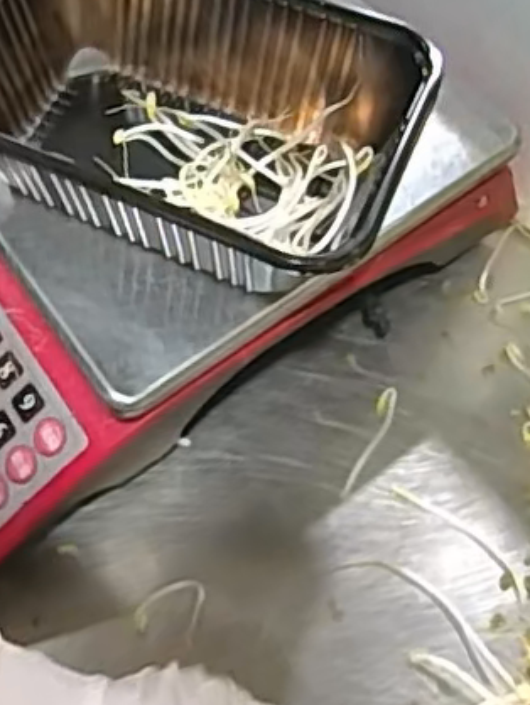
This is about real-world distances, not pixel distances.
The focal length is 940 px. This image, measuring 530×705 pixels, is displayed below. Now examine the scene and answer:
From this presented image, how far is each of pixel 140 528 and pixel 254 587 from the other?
56mm

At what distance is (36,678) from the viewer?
1.097ft

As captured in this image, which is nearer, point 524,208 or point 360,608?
point 360,608

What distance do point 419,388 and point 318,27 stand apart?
0.643 feet

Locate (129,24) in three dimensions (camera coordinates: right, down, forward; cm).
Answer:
(-6.1, -14.9, 40.9)

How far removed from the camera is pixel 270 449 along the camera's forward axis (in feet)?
1.534

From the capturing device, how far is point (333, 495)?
45.8 cm

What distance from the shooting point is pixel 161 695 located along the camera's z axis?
34.4 cm

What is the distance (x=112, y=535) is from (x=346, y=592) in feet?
0.345

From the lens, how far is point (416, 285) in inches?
20.18

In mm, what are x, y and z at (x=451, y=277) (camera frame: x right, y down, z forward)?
(97, -42, 514)

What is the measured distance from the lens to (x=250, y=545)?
0.448 metres

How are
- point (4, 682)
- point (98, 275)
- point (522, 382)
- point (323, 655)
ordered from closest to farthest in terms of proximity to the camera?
point (4, 682)
point (98, 275)
point (323, 655)
point (522, 382)

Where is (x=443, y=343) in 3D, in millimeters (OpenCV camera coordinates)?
(89, -7, 500)

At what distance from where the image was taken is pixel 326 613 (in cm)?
43.5

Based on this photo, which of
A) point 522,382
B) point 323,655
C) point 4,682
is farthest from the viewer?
point 522,382

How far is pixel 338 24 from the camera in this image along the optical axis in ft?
1.209

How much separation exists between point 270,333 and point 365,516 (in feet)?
0.355

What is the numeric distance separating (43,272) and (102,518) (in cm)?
12.8

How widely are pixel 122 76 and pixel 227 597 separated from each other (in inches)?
9.39

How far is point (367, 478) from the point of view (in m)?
0.460
